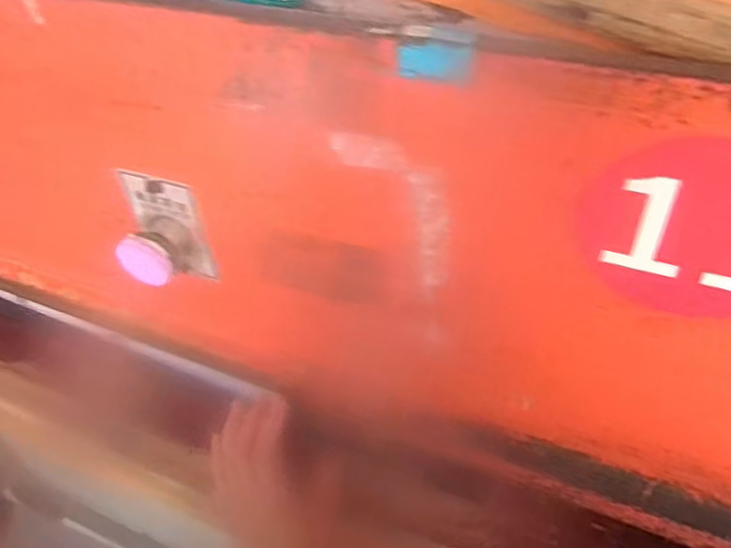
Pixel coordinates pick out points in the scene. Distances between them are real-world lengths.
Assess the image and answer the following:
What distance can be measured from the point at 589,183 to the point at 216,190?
0.704ft

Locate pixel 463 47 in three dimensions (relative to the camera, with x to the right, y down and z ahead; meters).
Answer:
(0.038, -0.091, 0.273)

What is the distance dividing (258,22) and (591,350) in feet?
0.83

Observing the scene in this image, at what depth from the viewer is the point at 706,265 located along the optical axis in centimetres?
30.4

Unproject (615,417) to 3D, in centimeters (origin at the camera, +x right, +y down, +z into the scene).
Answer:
(15.0, 8.7, 42.2)

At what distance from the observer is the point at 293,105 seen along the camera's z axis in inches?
12.91

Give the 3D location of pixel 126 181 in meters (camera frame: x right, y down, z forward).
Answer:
(-0.159, -0.062, 0.432)

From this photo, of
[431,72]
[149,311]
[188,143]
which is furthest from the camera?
[149,311]

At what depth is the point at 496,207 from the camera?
0.33m

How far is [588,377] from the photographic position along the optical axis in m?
0.41

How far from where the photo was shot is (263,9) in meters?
0.30

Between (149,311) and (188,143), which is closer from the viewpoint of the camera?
(188,143)

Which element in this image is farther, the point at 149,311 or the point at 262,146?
the point at 149,311

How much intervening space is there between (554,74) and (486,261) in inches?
4.63

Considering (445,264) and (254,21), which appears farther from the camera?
(445,264)

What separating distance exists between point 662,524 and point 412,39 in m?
0.33

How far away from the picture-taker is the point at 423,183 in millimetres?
331

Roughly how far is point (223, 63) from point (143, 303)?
298mm

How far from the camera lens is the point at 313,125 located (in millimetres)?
332

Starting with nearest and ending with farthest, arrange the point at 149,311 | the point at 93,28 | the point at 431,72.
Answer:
the point at 431,72, the point at 93,28, the point at 149,311

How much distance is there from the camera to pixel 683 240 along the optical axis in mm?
300

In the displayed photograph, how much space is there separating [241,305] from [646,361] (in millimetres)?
300

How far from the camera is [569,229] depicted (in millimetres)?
319
